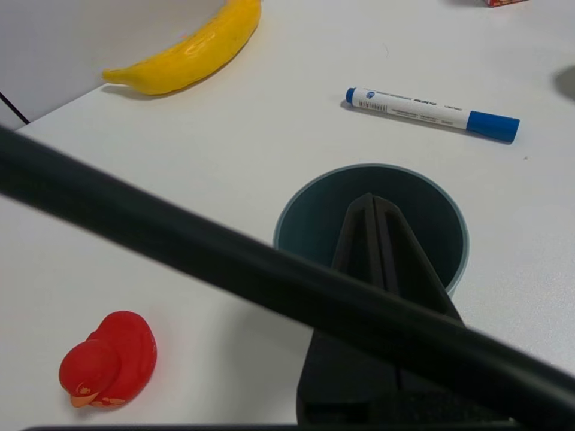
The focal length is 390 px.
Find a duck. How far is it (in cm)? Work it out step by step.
Location: (107, 360)
Endpoints: (86, 339), (137, 393)
Size in pixels = sqrt((137 - 86)^2 + (393 - 339)^2) = 74 px
Physical size: about 4.1 cm
Distance = focal length * physical size / size in pixels = 390 * 4.1 / 74 = 21.6 cm
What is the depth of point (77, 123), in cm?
37.2
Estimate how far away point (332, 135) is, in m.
0.326
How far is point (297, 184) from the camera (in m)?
0.299
